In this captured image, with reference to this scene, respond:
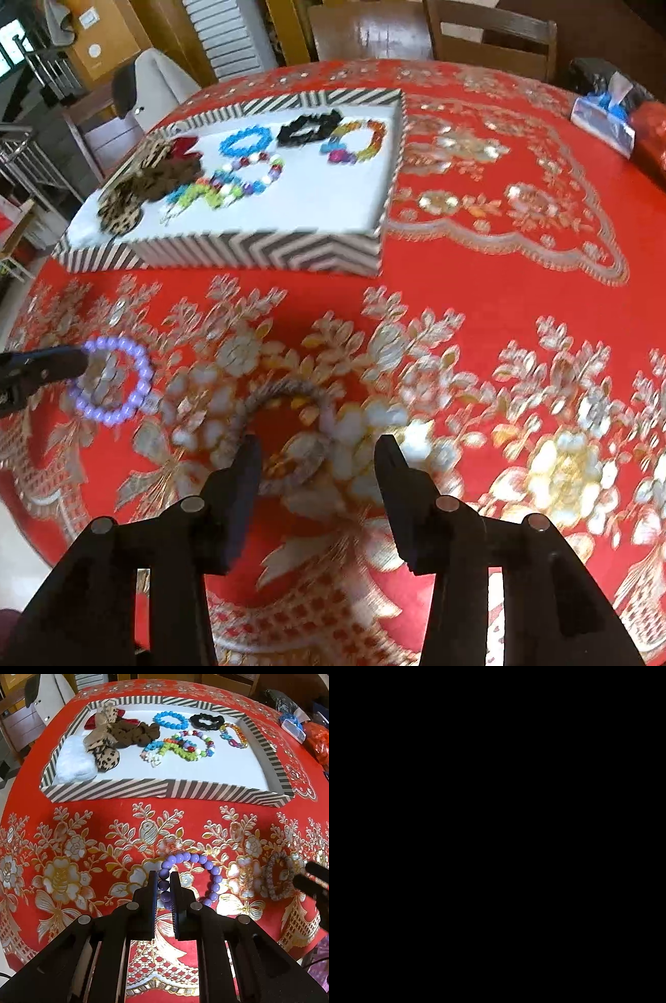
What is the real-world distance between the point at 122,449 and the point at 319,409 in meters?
0.13

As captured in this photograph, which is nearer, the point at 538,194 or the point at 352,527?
the point at 352,527

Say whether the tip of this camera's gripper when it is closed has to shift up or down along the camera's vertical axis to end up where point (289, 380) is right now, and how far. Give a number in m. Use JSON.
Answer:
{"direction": "up", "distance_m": 0.024}

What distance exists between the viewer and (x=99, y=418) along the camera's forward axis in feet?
0.55

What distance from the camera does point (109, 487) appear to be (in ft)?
0.47

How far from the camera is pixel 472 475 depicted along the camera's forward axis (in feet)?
0.41

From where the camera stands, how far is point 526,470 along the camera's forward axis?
0.12 meters

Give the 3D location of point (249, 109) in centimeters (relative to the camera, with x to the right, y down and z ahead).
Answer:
(-8.9, -26.1, 28.9)

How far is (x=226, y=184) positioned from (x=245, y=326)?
0.13m

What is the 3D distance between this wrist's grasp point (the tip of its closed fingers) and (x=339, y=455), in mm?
20

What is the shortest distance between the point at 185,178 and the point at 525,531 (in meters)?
0.34

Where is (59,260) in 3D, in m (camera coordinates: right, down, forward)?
(-0.278, -0.085, 0.230)

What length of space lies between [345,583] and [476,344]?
13.5cm

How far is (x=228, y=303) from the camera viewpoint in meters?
0.19

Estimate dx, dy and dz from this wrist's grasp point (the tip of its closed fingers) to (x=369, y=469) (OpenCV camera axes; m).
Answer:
(0.024, 0.014, 0.010)

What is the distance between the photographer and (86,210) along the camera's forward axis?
0.766ft

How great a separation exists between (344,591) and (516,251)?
220 mm

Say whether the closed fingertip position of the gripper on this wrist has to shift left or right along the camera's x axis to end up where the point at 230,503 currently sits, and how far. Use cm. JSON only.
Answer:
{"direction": "left", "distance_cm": 2.0}

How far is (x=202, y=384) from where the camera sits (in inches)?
6.62

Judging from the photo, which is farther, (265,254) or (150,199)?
(150,199)

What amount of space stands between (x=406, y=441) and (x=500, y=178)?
22.6 cm

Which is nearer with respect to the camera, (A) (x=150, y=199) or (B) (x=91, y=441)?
(B) (x=91, y=441)

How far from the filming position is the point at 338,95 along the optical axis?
0.859 ft

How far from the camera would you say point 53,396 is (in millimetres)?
185

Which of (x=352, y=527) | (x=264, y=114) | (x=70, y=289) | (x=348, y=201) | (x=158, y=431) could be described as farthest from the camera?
(x=264, y=114)

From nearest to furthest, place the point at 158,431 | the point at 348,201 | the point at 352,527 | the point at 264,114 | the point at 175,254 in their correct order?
the point at 352,527 → the point at 158,431 → the point at 175,254 → the point at 348,201 → the point at 264,114

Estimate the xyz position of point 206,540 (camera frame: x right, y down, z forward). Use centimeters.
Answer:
(-3.0, 4.9, 5.8)
